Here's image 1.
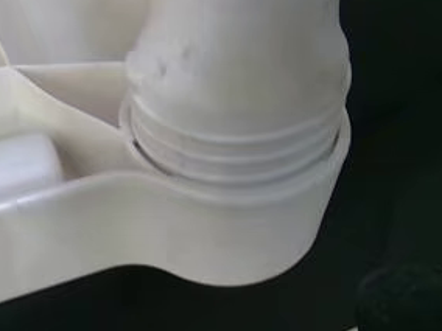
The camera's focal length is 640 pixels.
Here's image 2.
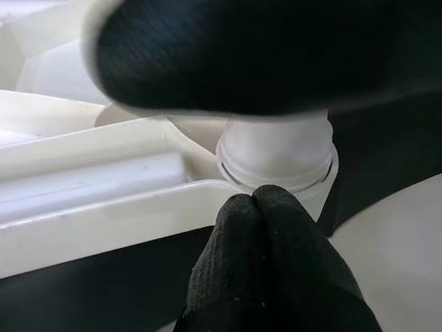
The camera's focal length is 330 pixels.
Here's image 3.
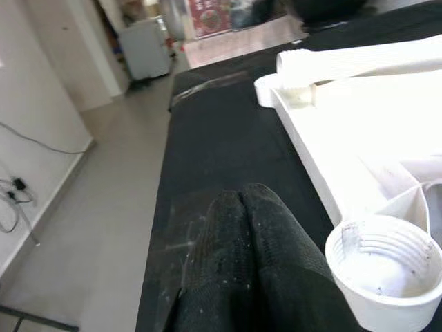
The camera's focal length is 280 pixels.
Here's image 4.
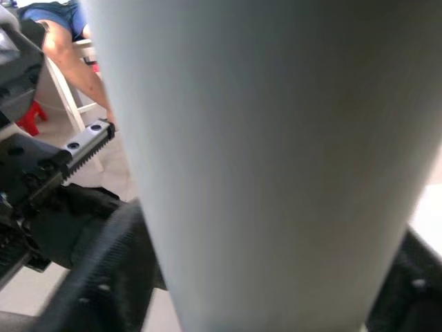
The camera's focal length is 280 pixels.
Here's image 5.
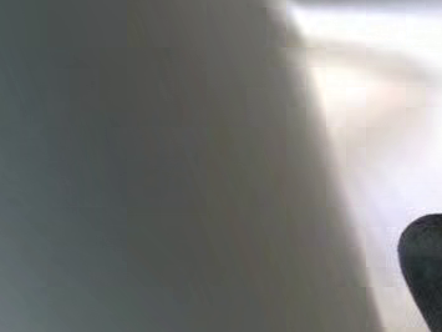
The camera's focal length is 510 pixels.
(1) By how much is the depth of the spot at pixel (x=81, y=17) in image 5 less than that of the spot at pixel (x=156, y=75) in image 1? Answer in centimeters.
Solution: 9.6 cm
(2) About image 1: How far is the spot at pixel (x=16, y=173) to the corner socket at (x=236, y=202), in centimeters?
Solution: Approximately 5.0 cm
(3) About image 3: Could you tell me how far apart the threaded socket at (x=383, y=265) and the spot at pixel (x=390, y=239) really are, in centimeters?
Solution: Approximately 1.6 cm
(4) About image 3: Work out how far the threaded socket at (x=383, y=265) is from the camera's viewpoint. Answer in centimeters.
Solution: Approximately 15.4 cm
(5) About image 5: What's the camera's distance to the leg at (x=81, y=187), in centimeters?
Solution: Approximately 4.2 cm
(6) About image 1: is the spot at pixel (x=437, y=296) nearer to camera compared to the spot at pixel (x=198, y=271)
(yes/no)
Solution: Yes
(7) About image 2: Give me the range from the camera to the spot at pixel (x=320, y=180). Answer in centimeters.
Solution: Approximately 14.0 cm
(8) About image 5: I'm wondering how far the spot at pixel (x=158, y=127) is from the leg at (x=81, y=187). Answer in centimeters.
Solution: Approximately 0.8 cm
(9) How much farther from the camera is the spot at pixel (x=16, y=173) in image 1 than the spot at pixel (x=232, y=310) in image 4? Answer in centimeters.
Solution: 7.8 cm
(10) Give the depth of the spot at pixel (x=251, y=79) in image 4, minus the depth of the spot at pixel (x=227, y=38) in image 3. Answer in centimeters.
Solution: -114.6 cm
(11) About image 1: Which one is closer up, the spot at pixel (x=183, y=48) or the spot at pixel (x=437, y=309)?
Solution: The spot at pixel (x=437, y=309)
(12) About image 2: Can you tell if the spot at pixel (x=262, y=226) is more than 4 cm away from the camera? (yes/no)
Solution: Yes
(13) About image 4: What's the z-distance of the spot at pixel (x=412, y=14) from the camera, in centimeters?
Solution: Approximately 3.9 cm
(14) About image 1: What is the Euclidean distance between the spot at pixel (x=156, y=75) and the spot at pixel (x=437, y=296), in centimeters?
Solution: Approximately 7.3 cm
